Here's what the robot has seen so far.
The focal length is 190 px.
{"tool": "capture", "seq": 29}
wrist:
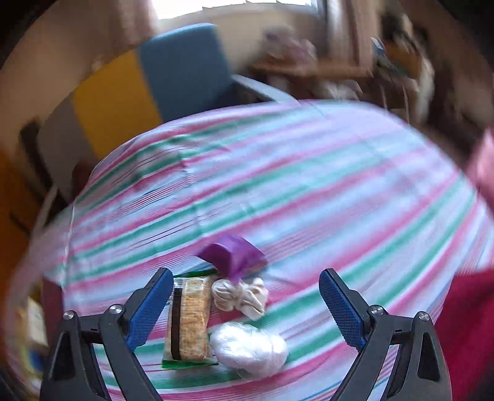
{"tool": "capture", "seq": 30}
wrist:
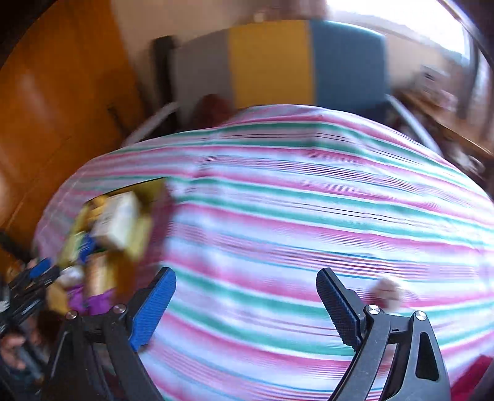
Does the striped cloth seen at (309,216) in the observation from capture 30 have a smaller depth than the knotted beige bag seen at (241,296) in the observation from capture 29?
No
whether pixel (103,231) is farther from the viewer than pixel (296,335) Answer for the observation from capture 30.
Yes
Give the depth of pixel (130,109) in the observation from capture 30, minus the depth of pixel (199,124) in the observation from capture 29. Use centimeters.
67.9 cm
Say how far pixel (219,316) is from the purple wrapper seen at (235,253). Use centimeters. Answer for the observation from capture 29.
7.1 cm
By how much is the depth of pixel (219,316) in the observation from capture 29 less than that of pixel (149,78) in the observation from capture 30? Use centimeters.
83.7 cm
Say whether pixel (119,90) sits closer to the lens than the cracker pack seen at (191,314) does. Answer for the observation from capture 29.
No
